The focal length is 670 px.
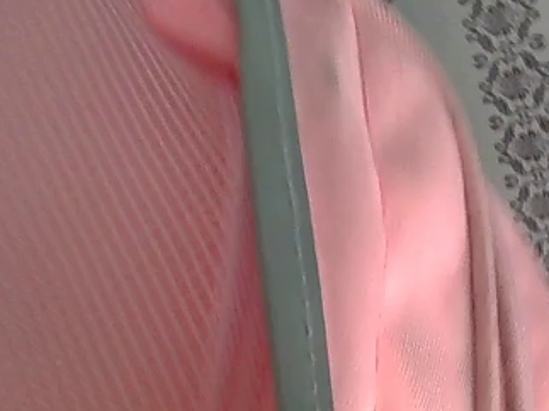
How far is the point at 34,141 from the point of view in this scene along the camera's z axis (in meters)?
0.20

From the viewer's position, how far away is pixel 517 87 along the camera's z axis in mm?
628

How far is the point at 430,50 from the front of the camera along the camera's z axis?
67.3 centimetres

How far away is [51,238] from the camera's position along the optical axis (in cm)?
19.4

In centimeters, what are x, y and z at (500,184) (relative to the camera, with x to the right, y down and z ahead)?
(22.8, -2.1, 66.2)

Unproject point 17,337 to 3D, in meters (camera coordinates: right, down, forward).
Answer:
(-0.071, 0.037, 0.188)

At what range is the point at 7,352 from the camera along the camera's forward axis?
186 millimetres

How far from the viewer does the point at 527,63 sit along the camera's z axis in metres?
0.62

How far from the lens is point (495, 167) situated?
2.170ft

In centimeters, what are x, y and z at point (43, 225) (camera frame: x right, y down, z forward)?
(-6.5, 0.6, 19.5)

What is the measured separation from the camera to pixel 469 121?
666 millimetres

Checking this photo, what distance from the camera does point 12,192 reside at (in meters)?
0.20
